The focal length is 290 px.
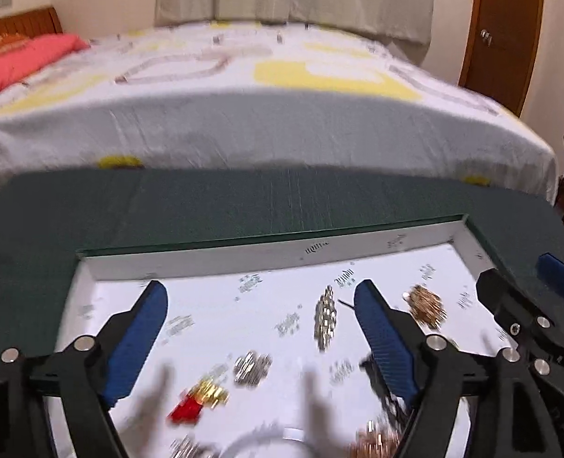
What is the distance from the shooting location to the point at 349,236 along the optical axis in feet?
0.683

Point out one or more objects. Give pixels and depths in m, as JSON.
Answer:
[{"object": "long silver brooch", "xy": [325, 320], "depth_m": 0.188}, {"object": "shallow white-lined tray", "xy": [360, 243], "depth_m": 0.214}, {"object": "dark green table", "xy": [216, 199], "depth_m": 0.306}]

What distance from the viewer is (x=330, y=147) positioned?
364mm

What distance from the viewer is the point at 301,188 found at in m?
0.328

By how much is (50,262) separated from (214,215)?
0.174 m

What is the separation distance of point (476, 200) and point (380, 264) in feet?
0.766

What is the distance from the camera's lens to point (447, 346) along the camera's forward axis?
7.2 centimetres

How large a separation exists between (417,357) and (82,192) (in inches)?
14.83

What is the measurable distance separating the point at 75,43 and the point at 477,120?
5.231 feet

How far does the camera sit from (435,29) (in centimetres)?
133.5

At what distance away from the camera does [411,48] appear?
4.745 ft

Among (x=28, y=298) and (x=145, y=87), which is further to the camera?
(x=145, y=87)

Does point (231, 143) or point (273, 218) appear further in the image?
point (231, 143)

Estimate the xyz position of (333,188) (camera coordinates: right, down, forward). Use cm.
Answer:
(6.1, -4.8, 33.3)

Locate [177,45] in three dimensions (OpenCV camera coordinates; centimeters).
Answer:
(-30.6, -54.8, 69.1)

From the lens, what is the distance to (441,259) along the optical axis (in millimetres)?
232

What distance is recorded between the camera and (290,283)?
8.18 inches

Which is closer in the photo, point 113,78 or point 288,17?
point 113,78
